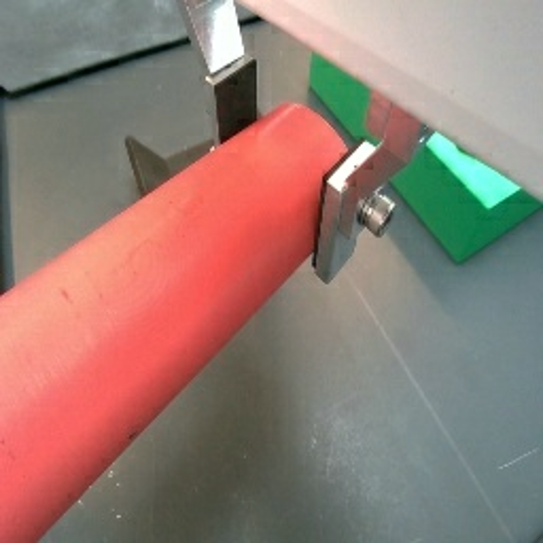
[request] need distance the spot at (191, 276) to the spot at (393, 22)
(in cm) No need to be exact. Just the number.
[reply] 8
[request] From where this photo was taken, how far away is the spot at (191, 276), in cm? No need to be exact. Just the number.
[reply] 11
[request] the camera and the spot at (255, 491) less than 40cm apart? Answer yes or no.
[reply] Yes
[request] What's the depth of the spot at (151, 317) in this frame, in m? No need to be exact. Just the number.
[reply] 0.10
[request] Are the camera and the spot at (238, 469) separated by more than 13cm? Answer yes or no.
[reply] Yes
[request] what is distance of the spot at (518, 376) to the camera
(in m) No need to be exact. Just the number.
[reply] 0.23
